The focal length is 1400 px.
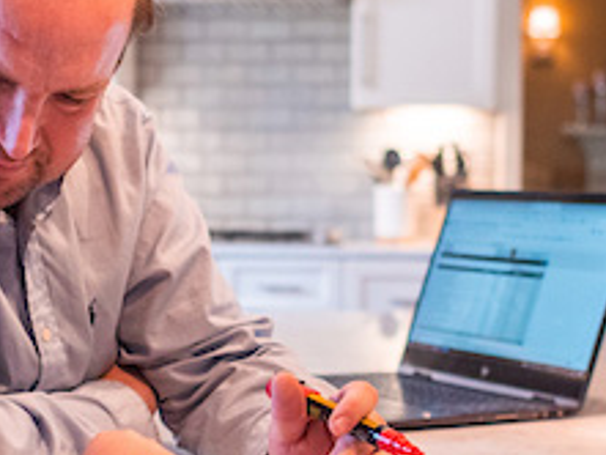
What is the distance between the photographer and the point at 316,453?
3.94ft

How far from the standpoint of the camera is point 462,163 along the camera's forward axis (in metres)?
5.58

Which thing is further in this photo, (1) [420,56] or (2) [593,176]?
(2) [593,176]

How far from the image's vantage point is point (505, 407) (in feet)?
5.73

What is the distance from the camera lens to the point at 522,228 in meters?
1.98

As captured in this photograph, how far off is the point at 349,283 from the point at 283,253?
0.27m

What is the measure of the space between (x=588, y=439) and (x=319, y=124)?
14.2 ft

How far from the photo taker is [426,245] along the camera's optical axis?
5449mm

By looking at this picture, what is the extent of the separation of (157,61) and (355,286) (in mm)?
1392

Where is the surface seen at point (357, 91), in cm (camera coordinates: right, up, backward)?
(21, 53, -555)

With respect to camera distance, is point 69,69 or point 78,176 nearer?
point 69,69

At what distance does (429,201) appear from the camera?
5748 mm

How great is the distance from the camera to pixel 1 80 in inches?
48.9

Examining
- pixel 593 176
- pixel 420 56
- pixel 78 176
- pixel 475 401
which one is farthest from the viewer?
pixel 593 176

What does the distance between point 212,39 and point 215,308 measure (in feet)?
14.3

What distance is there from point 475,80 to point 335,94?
2.09 feet

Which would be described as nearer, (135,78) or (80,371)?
(80,371)

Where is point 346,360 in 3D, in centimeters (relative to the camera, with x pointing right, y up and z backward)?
(7, -21, -222)

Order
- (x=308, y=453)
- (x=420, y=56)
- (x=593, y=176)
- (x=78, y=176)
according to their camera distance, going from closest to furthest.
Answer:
(x=308, y=453) → (x=78, y=176) → (x=420, y=56) → (x=593, y=176)

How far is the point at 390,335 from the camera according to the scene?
8.47 feet

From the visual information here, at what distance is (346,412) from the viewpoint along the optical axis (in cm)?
114

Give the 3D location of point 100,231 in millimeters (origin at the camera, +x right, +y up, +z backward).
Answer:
(-222, -5, -1526)

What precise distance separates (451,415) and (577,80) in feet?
33.8
